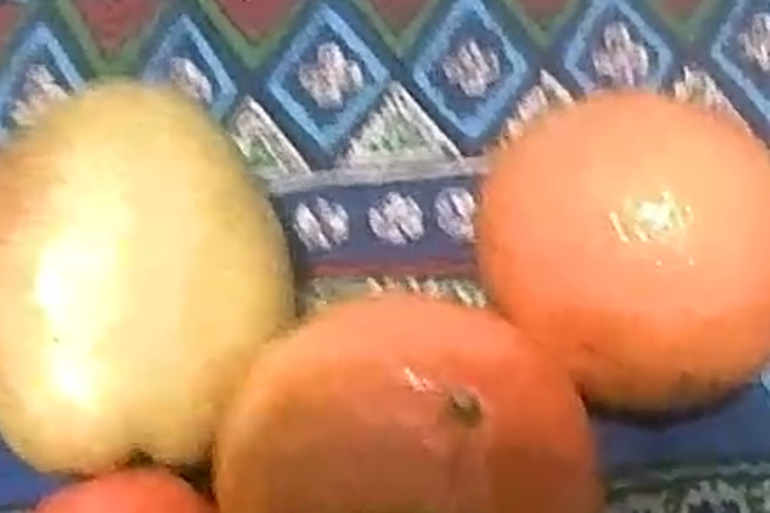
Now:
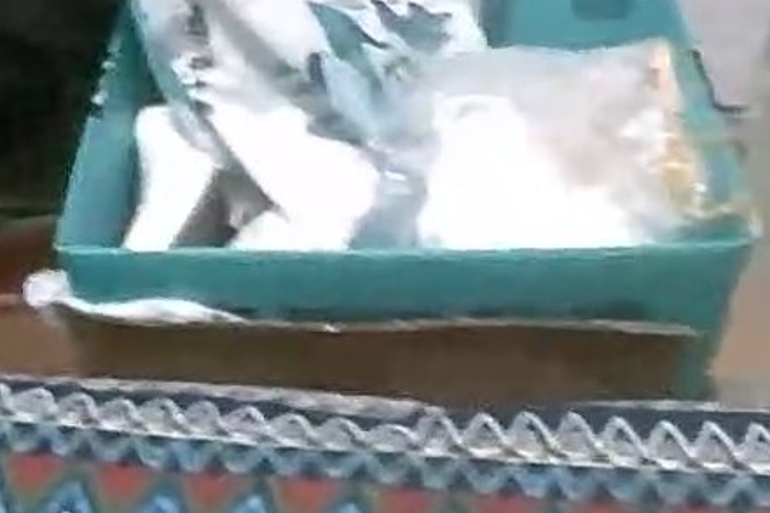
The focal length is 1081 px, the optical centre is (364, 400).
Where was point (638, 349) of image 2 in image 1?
out of view
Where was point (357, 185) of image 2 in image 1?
out of view
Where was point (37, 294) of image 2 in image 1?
out of view
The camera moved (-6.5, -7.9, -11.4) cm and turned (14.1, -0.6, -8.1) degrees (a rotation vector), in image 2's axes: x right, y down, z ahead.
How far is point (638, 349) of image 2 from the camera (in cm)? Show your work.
In image 1: out of view, so can't triangulate
Depth: about 56.3 cm
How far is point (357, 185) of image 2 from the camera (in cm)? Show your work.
In image 1: out of view, so can't triangulate
Depth: about 57.7 cm
